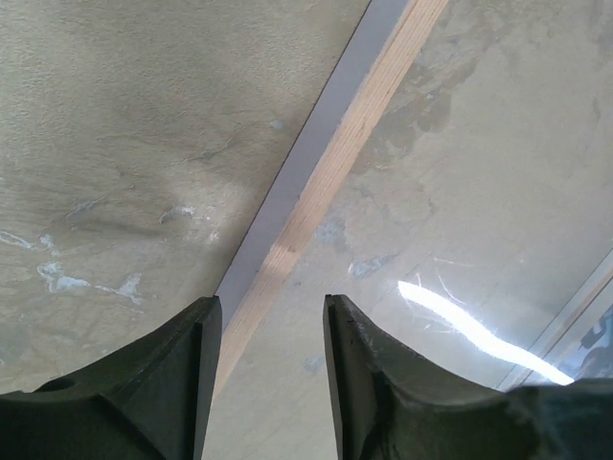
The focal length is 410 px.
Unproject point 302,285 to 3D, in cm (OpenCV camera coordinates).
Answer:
(-0.2, 2.8, 20.6)

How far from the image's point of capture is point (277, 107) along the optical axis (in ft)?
0.507

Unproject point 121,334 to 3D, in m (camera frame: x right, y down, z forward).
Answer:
(-0.080, 0.045, 0.174)

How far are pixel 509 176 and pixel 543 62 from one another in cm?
6.1

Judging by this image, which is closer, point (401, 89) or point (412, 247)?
point (401, 89)

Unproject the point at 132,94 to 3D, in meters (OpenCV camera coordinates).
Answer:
(-0.056, -0.043, 0.130)

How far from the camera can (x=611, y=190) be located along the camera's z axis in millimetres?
295

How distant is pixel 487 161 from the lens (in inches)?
8.69

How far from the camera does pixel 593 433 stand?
0.031 m

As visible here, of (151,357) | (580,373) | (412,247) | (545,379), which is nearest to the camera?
(151,357)

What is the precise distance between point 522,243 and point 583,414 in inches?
10.80

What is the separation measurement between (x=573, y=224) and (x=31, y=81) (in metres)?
0.325

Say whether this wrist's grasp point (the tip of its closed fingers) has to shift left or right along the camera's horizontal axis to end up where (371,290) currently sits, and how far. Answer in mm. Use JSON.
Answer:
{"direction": "right", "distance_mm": 48}

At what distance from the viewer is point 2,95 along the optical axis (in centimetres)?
11.5

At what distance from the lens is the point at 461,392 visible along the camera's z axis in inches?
2.57

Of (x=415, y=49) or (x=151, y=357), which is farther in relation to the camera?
(x=415, y=49)

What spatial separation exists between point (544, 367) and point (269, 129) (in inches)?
15.77

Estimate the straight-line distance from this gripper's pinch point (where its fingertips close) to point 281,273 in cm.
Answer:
4.7

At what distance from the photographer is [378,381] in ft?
0.245

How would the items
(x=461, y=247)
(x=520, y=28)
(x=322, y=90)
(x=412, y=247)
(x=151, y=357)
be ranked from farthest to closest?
(x=461, y=247)
(x=412, y=247)
(x=520, y=28)
(x=322, y=90)
(x=151, y=357)

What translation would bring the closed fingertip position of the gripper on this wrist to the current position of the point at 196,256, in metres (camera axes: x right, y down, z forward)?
(-0.034, -0.015, 0.023)

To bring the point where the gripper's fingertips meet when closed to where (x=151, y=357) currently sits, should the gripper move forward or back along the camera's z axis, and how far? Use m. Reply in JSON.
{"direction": "back", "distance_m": 0.062}

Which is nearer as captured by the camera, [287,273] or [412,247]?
[287,273]

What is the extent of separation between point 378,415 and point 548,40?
203 mm

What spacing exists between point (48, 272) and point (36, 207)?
2.7cm

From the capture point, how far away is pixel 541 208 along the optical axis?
0.873 ft

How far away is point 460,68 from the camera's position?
0.599ft
